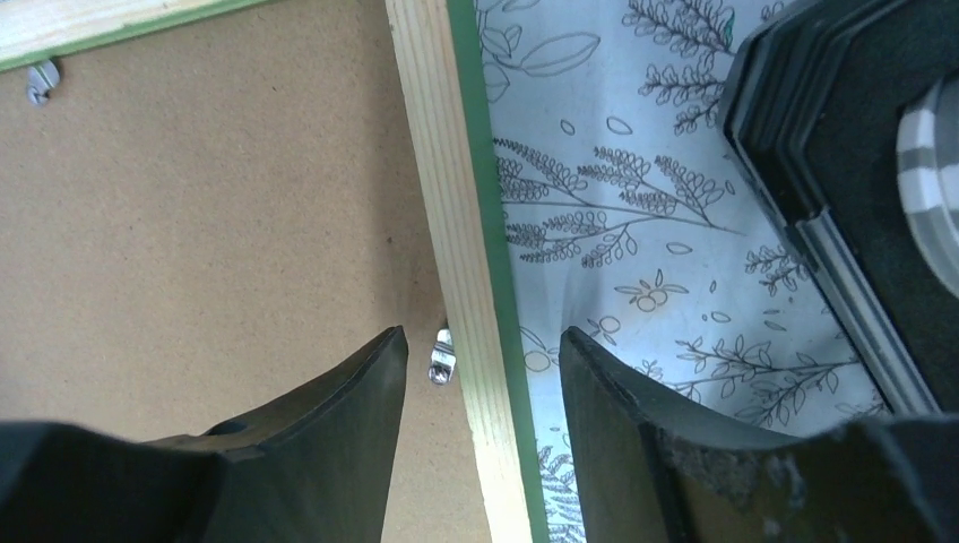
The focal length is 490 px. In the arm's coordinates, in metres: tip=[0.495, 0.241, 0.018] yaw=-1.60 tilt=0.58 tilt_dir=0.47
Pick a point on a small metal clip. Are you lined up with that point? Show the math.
Small metal clip: pixel (41, 72)
Going straight down, the gripper lands at: (481, 337)
Offset right in the picture ~ -0.157 m
Offset up in the picture ~ 0.076 m
Picture right, in the arm's axes = (cos(yaw), sin(yaw)) = (cos(-1.60), sin(-1.60)) = (-0.029, -1.000)
Picture up, in the arm's axes = (-sin(yaw), cos(yaw)) = (1.000, -0.029)
Move = offset right * picture right + offset up * picture up = -0.157 * (-0.029, -1.000) + 0.076 * (1.000, -0.029) = (0.081, 0.155) m
Target = tip + move = (0.495, 0.241) + (0.081, 0.155) = (0.576, 0.396) m
Distance to move = sqrt(0.081**2 + 0.155**2) = 0.175 m
Lined up (within 0.02 m)? 0.175 >= 0.02, so no
